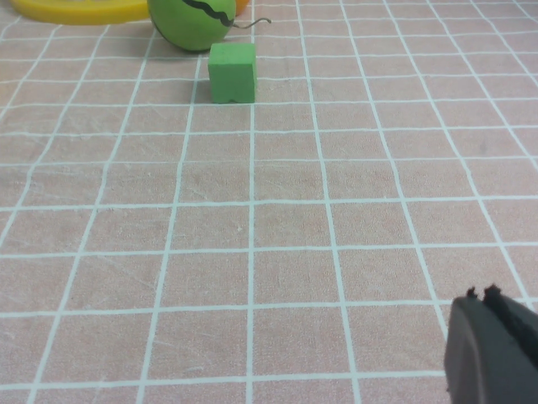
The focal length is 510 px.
Tell me if the green cube is wider than 0.07 m.
Answer:
No.
